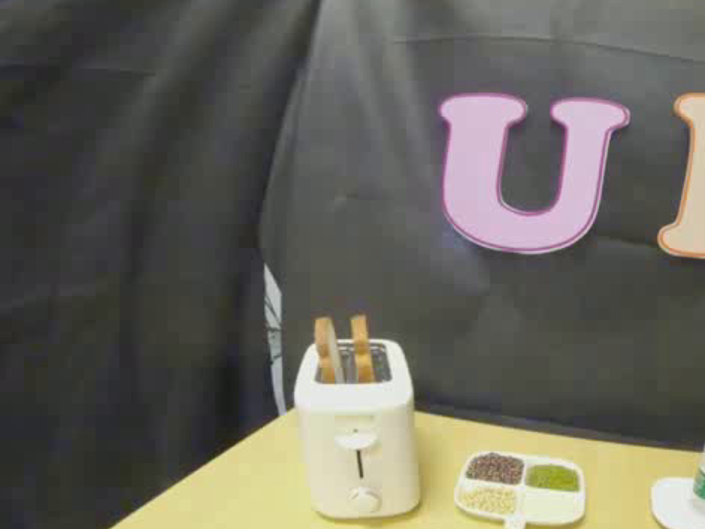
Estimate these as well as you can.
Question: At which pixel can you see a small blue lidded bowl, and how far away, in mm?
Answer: This photo doesn't show any small blue lidded bowl.

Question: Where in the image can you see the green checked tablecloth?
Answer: I don't see a green checked tablecloth.

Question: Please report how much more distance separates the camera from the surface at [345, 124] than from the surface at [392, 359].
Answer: Just about 305 millimeters.

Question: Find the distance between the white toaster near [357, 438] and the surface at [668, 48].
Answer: Close to 813 millimeters.

